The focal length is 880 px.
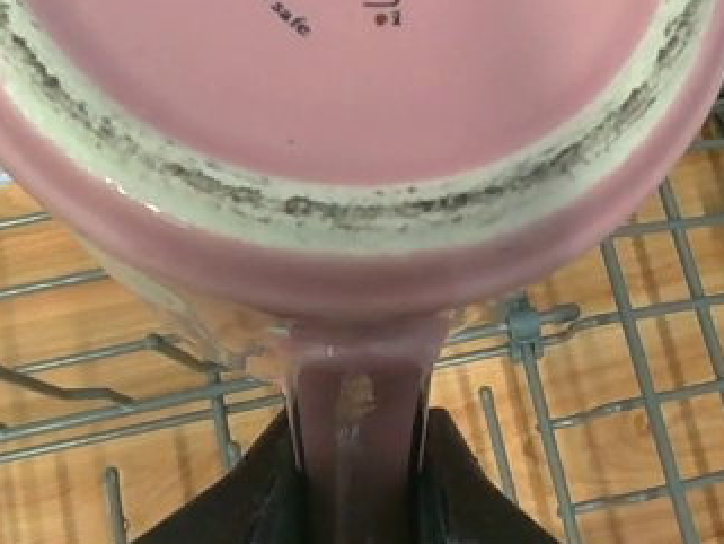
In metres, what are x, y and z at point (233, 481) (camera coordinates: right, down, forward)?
(-0.016, 0.026, 0.107)

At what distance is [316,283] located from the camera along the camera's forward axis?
0.079 m

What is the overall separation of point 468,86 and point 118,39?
3.1cm

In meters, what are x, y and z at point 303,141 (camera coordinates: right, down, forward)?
(-0.005, -0.011, 0.078)

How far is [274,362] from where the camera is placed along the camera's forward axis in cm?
9.8

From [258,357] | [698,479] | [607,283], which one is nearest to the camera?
[258,357]

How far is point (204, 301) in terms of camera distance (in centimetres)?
8.3

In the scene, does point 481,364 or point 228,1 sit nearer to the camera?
point 228,1

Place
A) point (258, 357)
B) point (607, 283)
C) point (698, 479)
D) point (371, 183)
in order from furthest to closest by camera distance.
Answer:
point (607, 283) → point (698, 479) → point (258, 357) → point (371, 183)

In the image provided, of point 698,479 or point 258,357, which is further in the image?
point 698,479

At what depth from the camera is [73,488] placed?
13.03 inches

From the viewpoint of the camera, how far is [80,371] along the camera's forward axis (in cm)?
34.1

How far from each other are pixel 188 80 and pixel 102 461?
0.923ft

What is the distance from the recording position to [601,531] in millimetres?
317

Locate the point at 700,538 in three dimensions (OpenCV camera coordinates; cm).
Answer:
(12.6, 9.9, 31.5)

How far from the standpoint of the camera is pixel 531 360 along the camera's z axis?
0.319m

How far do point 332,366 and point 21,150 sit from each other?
3.8 cm

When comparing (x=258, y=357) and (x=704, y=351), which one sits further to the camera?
(x=704, y=351)

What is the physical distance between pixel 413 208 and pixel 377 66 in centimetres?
1.4

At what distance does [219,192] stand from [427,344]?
0.030 meters

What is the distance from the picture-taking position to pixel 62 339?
1.132ft

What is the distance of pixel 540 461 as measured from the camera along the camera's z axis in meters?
0.321

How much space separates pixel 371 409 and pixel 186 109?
0.042 meters
